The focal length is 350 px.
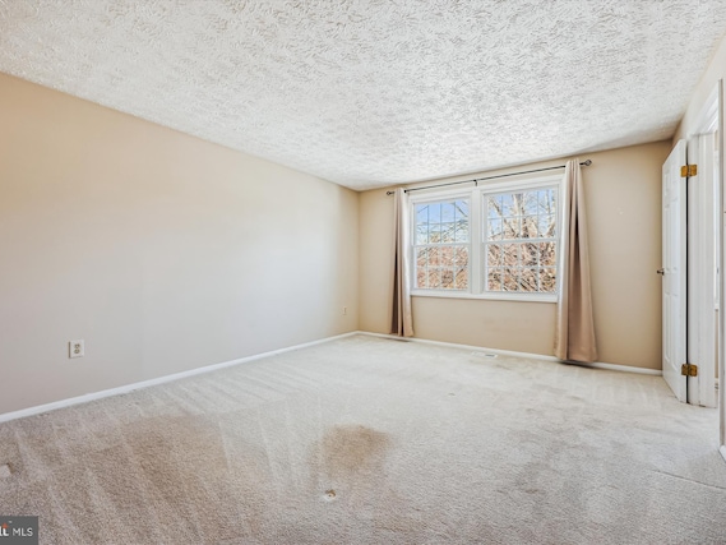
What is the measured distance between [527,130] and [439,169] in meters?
1.34

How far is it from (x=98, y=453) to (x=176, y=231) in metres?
1.99

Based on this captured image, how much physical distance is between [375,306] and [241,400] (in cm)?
301

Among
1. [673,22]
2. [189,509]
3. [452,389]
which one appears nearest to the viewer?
[189,509]

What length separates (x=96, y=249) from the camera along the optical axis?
9.15 ft

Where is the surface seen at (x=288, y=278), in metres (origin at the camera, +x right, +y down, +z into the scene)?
(-0.95, 0.08, 4.48)

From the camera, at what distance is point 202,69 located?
7.50 ft

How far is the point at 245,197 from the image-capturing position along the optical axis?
3947mm

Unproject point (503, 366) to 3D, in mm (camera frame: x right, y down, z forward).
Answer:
(1502, 1017, 3785)

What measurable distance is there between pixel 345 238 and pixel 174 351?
9.53 ft

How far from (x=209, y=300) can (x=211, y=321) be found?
0.70 feet

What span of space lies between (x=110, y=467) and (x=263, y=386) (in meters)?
1.37

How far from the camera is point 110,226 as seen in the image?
113 inches

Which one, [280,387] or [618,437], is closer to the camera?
[618,437]

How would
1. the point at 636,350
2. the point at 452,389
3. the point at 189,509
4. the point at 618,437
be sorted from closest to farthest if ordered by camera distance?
the point at 189,509 < the point at 618,437 < the point at 452,389 < the point at 636,350

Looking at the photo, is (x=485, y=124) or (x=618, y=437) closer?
(x=618, y=437)

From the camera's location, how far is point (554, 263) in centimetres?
423

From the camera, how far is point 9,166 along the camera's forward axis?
7.82ft

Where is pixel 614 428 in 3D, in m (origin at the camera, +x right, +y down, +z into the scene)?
(1.65, 1.02, 2.32)

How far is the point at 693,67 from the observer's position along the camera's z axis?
2261mm

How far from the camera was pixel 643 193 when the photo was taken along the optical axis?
3.63m

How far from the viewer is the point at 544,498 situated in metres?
1.59

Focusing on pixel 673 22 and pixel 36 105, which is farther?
pixel 36 105
